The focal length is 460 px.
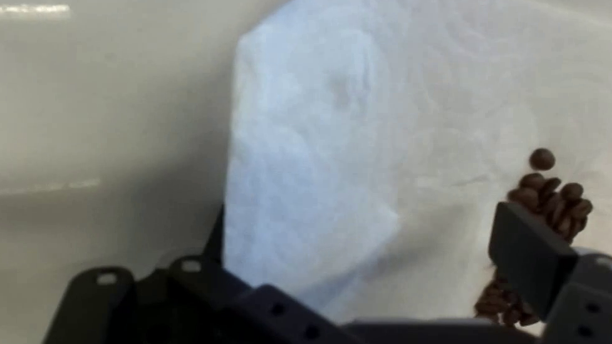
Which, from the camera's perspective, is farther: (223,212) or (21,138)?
(223,212)

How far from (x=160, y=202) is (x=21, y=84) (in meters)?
0.051

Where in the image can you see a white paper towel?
[309,130]

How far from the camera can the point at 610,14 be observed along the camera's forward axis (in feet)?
0.556

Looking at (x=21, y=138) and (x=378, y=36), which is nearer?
(x=21, y=138)

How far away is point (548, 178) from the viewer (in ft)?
0.651

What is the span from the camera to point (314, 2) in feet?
0.437

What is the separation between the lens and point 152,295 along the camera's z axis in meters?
0.108

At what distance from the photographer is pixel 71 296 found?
9.7 cm

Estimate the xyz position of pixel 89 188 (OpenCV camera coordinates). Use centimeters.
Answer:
(-6.5, 0.5, 13.4)

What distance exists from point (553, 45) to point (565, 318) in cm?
11.4

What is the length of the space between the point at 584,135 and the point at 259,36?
0.471ft

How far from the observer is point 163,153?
5.38 inches

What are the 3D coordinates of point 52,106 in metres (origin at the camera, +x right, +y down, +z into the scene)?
(-0.068, -0.018, 0.120)

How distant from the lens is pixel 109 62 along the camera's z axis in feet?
0.391

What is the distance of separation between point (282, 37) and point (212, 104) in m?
0.028

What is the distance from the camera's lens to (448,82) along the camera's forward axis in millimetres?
161

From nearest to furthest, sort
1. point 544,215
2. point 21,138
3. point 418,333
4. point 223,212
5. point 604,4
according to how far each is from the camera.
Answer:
point 418,333
point 21,138
point 223,212
point 604,4
point 544,215
